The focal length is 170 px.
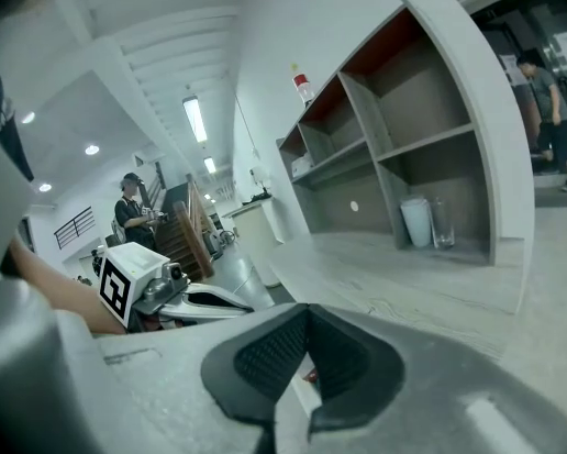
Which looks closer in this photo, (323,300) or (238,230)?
(323,300)

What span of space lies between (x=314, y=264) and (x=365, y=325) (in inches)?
20.61

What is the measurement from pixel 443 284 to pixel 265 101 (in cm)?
145.7

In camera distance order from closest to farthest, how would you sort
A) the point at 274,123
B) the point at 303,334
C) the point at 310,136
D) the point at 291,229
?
the point at 303,334 < the point at 310,136 < the point at 274,123 < the point at 291,229

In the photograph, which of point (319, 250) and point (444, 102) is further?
point (319, 250)

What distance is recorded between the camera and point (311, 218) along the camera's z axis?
3.281ft

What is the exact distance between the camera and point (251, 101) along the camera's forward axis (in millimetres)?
1372

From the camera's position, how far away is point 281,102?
89.6 cm

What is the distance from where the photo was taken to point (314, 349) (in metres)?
0.096

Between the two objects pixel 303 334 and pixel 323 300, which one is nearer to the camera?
pixel 303 334

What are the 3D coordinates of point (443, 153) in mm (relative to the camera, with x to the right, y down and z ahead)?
(403, -189, 285)

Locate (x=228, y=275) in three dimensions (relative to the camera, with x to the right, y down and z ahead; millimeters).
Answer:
(-757, 651, 2197)

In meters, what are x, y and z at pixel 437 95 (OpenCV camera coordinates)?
(0.354, -0.316, 0.223)

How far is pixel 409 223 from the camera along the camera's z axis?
387mm

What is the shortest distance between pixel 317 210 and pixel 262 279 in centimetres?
85.0

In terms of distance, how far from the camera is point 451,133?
18.3 centimetres

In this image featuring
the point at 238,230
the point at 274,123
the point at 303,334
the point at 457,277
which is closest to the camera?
the point at 303,334

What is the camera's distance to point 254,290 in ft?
4.951

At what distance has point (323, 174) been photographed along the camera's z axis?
0.826 metres

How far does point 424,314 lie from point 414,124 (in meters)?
0.463

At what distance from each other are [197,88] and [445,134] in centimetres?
285.2

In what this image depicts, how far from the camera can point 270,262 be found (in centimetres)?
80.1

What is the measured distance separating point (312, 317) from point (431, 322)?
0.815ft
